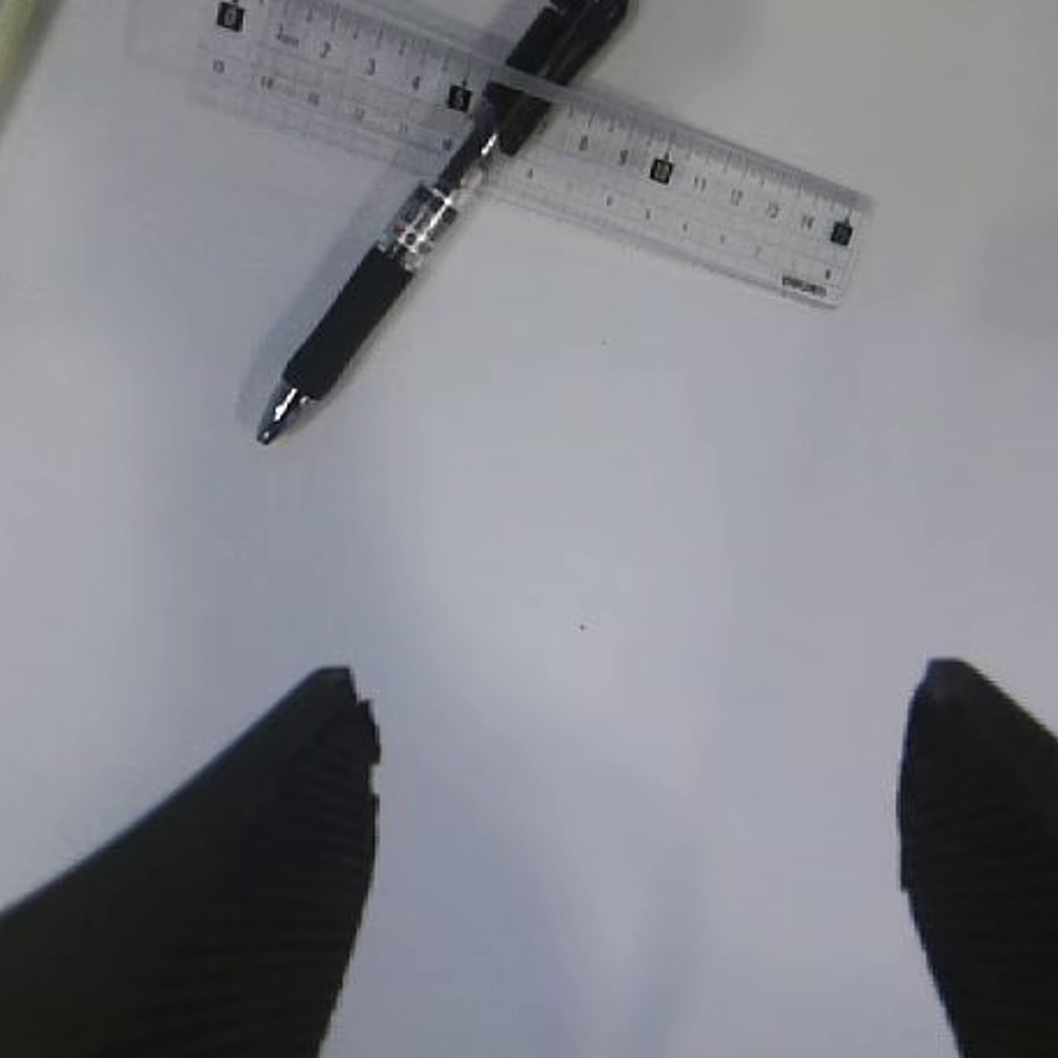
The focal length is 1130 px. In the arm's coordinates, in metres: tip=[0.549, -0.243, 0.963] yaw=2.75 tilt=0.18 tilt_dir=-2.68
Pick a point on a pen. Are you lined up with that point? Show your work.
Pen: at (443, 204)
Spot straight below the gripper: (538, 365)
Gap right in the picture ≈ -0.022 m
Gap up in the picture ≈ 0.040 m
Picture right, in the arm's axes = (cos(yaw), sin(yaw)) = (cos(2.75), sin(2.75)) = (-0.924, 0.382)
Picture up, in the arm's axes = (-sin(yaw), cos(yaw)) = (-0.382, -0.924)
Move = gap right × picture right + gap up × picture up = -0.022 × (-0.924, 0.382) + 0.040 × (-0.382, -0.924) = (0.005, -0.045) m
Goal = tip + move = (0.549, -0.243) + (0.005, -0.045) = (0.554, -0.288) m
Length of the move = √(0.005² + (-0.045)²) = 0.045 m
Lined up (within 0.02 m)? 0.045 ≥ 0.02, so no
